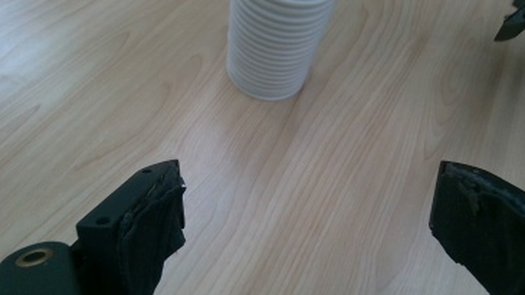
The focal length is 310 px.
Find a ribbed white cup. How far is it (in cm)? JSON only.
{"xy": [276, 26], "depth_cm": 20.6}
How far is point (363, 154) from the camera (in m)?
0.27
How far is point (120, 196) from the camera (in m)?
0.07
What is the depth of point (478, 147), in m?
0.30
